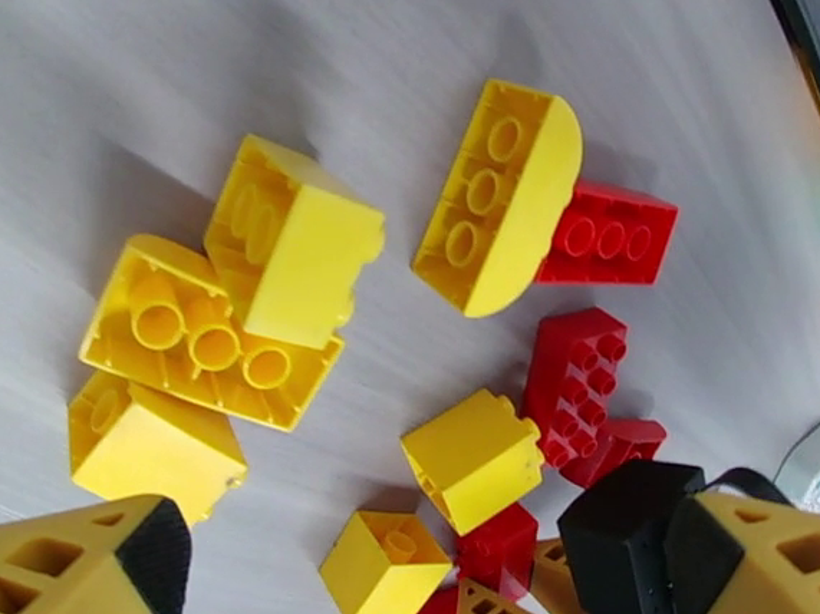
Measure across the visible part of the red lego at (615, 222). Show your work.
Actual size ≈ 3.3 cm
Edges: (595, 283), (626, 189)
Apparent size = √((626 - 595)² + (283 - 189)²) = 99 px
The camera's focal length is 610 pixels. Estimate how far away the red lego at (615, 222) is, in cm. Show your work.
Distance = focal length × actual size / apparent size = 610 × 3.3 / 99 = 20.3 cm
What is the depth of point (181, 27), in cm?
12.9
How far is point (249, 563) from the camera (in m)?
0.204
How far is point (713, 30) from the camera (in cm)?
21.8
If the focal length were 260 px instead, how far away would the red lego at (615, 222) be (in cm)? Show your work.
Distance = focal length × actual size / apparent size = 260 × 3.3 / 99 = 8.7 cm
